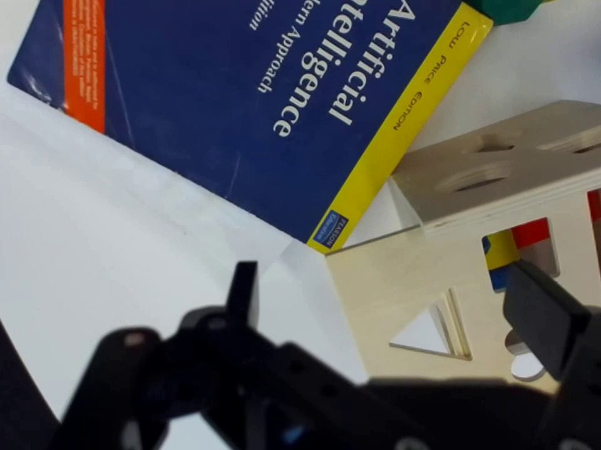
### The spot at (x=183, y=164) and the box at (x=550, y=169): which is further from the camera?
Of the spot at (x=183, y=164) and the box at (x=550, y=169), the more distant from the viewpoint is the spot at (x=183, y=164).

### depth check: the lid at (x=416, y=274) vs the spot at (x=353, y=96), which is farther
As for the lid at (x=416, y=274) and the spot at (x=353, y=96), the farther away is the spot at (x=353, y=96).

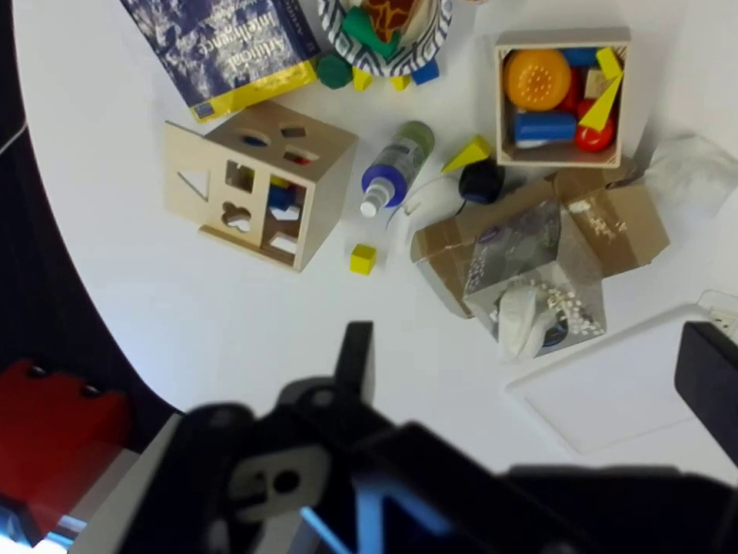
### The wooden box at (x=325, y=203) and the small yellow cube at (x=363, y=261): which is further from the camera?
Of the wooden box at (x=325, y=203) and the small yellow cube at (x=363, y=261), the more distant from the viewpoint is the small yellow cube.

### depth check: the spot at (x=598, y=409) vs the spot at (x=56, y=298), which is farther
As for the spot at (x=598, y=409) and the spot at (x=56, y=298), the farther away is the spot at (x=56, y=298).

